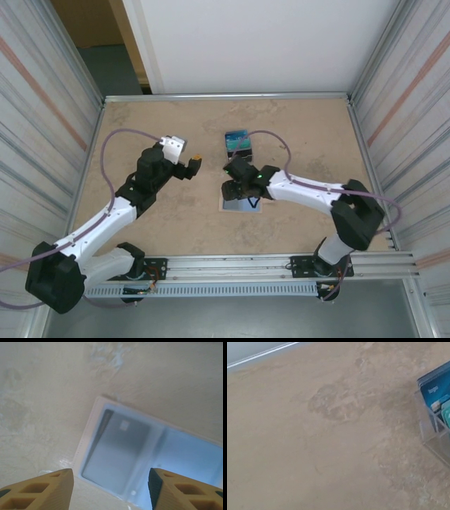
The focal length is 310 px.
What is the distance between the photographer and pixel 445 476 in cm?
32.5

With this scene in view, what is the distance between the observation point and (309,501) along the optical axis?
33.4 centimetres

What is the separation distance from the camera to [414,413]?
389 millimetres

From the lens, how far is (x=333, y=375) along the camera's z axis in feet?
1.513

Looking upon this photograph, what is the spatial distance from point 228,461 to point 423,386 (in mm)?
248

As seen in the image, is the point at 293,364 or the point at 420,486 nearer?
the point at 420,486

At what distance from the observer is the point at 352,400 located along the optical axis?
421 millimetres

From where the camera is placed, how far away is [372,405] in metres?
0.410

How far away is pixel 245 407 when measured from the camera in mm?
446

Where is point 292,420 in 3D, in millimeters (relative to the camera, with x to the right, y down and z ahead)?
(-60, -7, 414)

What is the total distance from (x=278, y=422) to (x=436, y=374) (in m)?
0.215

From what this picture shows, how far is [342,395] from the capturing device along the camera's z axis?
43.1 centimetres

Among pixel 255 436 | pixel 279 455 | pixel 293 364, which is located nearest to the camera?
pixel 279 455

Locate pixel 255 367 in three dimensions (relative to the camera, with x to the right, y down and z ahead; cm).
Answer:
(-13.3, -9.4, 50.4)

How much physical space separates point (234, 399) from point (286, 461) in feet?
0.491

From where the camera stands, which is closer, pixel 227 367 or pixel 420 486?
pixel 420 486

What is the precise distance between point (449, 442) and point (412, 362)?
18.5 centimetres

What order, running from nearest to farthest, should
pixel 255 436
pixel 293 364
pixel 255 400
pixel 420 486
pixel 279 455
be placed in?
pixel 420 486
pixel 279 455
pixel 255 436
pixel 255 400
pixel 293 364

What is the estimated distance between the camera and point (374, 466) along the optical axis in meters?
0.348

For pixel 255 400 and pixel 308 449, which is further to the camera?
pixel 255 400

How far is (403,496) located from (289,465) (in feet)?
0.448

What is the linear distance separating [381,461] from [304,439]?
0.336 ft

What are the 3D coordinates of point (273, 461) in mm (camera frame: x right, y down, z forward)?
(-77, 42, 377)
